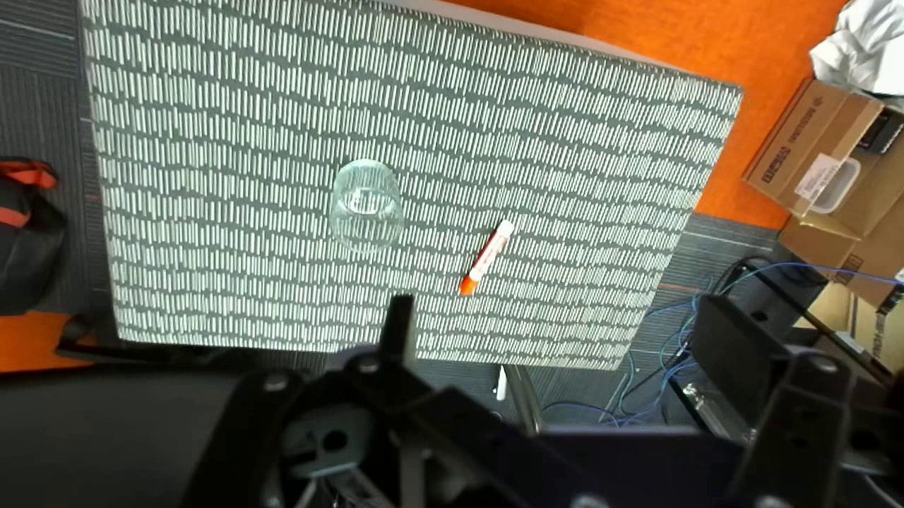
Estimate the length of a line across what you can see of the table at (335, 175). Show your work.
Real span ≈ 73.7 cm
Edge pixels: (98, 161), (699, 198)
Span in the image = sqrt((699 - 98)^2 + (198 - 161)^2) = 602 px
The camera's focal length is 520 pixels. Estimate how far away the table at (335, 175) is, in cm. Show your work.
Distance = focal length * real span / span in the image = 520 * 73.7 / 602 = 63.7 cm
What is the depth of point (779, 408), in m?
0.093
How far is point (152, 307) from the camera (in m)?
0.678
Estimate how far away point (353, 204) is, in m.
0.645
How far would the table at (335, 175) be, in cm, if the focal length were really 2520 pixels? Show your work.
Distance = focal length * real span / span in the image = 2520 * 73.7 / 602 = 308.5 cm
